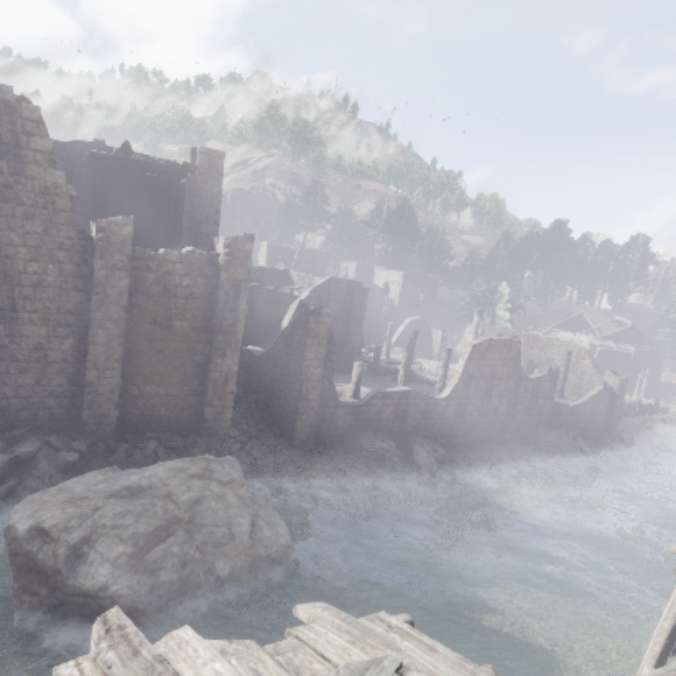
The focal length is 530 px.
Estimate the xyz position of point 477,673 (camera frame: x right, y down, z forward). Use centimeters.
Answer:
(152, 369, 561)

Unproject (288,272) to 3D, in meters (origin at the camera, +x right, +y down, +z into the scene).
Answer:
(-4.53, -5.66, 47.19)

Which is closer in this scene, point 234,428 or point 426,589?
point 426,589

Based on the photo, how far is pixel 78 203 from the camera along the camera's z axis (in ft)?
89.3

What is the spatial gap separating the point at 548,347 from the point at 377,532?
32.5m

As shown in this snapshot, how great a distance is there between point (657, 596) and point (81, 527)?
21390 mm

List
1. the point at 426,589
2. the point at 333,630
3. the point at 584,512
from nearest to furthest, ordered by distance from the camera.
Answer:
the point at 333,630 → the point at 426,589 → the point at 584,512

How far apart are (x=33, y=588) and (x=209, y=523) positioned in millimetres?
4932

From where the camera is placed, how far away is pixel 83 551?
12.2m

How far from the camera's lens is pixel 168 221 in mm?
29939

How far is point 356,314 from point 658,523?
22284mm

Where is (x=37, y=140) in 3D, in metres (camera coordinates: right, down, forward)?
(-10.57, -6.84, 18.29)

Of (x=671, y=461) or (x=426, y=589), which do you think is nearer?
(x=426, y=589)

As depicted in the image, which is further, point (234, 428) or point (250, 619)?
point (234, 428)

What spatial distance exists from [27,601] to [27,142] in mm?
14985

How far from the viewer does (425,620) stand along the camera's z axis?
1612cm

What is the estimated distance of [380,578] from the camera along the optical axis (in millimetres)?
18123

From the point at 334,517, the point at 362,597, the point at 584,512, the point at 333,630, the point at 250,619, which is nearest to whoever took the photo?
the point at 333,630

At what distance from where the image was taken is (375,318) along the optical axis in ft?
217

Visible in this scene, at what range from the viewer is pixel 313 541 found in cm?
1957

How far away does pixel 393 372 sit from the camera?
133 ft

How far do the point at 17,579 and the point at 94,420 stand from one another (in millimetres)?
9203

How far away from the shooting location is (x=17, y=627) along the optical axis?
11982 mm
